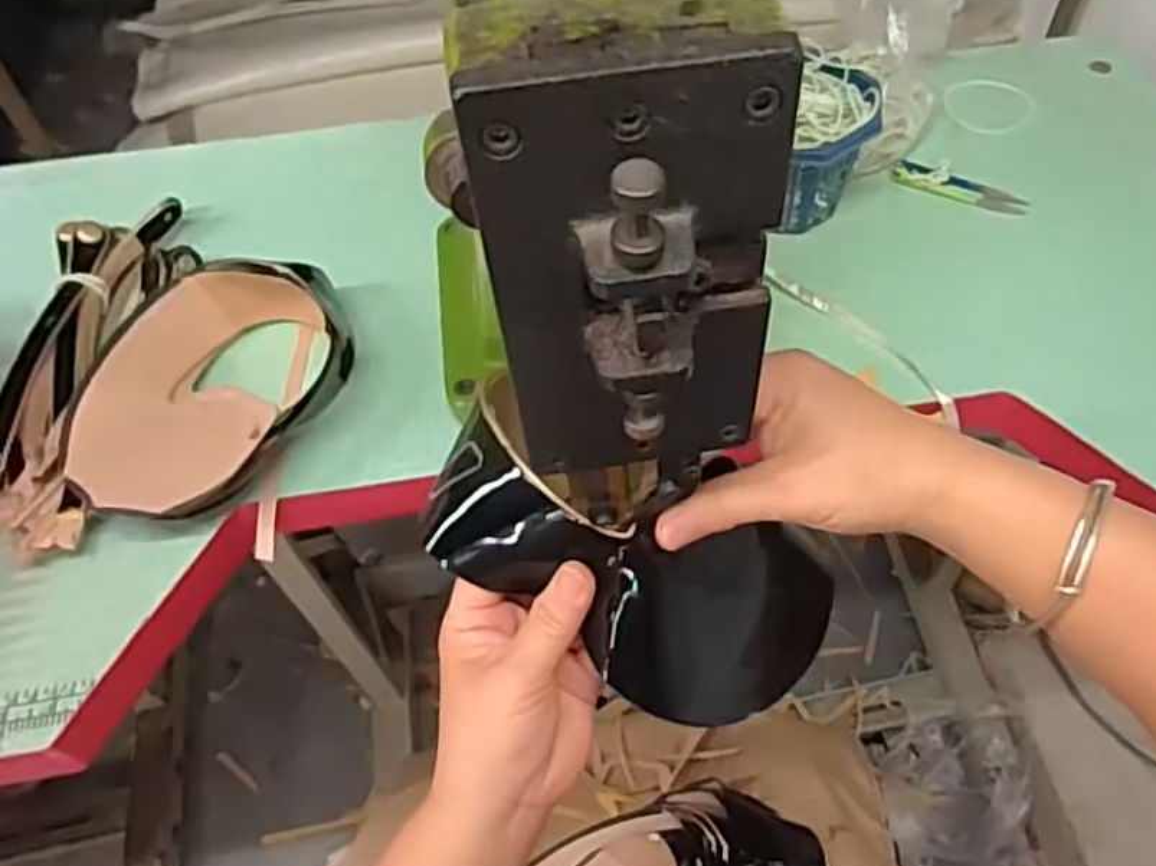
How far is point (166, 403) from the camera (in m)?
0.54
